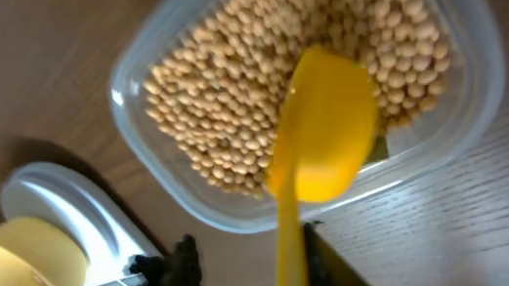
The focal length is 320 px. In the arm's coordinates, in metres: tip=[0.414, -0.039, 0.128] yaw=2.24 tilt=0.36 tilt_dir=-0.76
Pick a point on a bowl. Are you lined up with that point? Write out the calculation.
Bowl: at (27, 262)
Going straight down, the gripper lands at: (312, 112)
Offset right in the picture ≈ -0.218 m
Offset up in the picture ≈ -0.141 m
Picture right, in the arm's axes = (cos(yaw), sin(yaw)) = (cos(2.24), sin(2.24)) = (-0.620, 0.784)
Picture up, in the arm's axes = (-sin(yaw), cos(yaw)) = (-0.784, -0.620)
Move = offset right × picture right + offset up × picture up = -0.218 × (-0.620, 0.784) + (-0.141) × (-0.784, -0.620) = (0.246, -0.083) m
Goal = tip + move = (0.414, -0.039) + (0.246, -0.083) = (0.660, -0.122) m
Distance to move = √(0.246² + (-0.083)²) = 0.260 m
Lined up (within 0.02 m)? 0.260 ≥ 0.02, so no
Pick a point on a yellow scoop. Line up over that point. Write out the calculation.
Yellow scoop: at (326, 121)
Going straight down, the gripper lands at: (312, 112)
Offset right in the picture ≈ 0.016 m
Offset up in the picture ≈ 0.030 m (as if seen from straight overhead; perspective puts the point's pixel below the landing spot)
Picture right, in the arm's axes = (cos(yaw), sin(yaw)) = (cos(2.24), sin(2.24)) = (-0.620, 0.784)
Picture up, in the arm's axes = (-sin(yaw), cos(yaw)) = (-0.784, -0.620)
Move = offset right × picture right + offset up × picture up = 0.016 × (-0.620, 0.784) + 0.030 × (-0.784, -0.620) = (-0.033, -0.006) m
Goal = tip + move = (0.414, -0.039) + (-0.033, -0.006) = (0.381, -0.045) m
Distance to move = √((-0.033)² + (-0.006)²) = 0.034 m
Lined up to begin with (within 0.02 m)? 0.034 ≥ 0.02, so no
